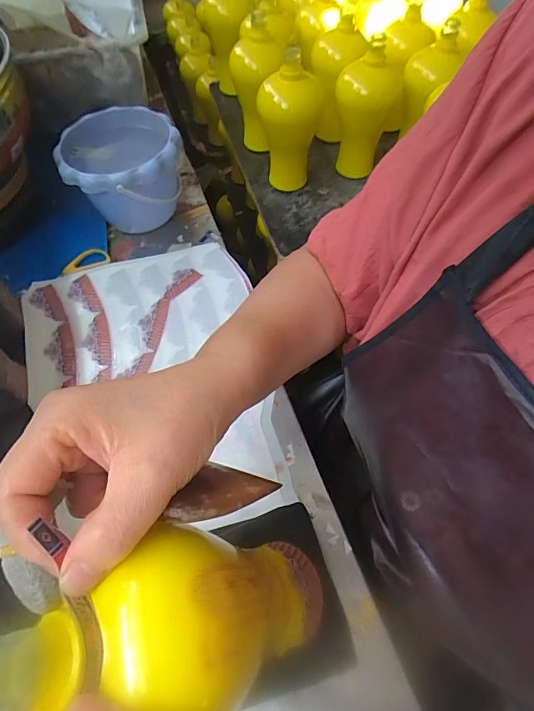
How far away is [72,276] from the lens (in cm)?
53.9

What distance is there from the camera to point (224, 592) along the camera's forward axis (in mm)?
178

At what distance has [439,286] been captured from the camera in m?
0.236

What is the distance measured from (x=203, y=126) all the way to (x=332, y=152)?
823 mm

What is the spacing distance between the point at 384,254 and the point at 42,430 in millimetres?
230

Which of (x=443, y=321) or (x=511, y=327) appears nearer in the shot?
(x=511, y=327)

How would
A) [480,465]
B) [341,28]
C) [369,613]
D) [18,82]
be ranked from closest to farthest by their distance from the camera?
[480,465]
[369,613]
[18,82]
[341,28]

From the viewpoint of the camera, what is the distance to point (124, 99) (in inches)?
28.77

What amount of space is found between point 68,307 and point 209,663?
469 millimetres

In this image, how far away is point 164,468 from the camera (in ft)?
0.575

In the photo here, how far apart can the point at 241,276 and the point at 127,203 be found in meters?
0.172

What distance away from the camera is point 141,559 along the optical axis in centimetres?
17.5

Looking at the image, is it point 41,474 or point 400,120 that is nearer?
point 41,474

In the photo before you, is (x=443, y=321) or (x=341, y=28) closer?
(x=443, y=321)

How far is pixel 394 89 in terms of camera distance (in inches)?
25.46

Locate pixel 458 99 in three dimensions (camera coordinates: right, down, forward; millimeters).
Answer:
(102, -137, 214)

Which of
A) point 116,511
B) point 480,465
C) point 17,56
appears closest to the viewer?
point 116,511

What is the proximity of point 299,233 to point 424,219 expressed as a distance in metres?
0.464

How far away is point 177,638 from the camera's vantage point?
0.523ft

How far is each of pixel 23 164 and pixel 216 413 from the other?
1.689 feet

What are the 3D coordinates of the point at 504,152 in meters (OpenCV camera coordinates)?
(0.117, -0.101, 0.198)

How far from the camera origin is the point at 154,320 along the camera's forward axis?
1.676ft

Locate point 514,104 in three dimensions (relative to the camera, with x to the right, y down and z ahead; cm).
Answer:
(11.7, -11.9, 19.0)
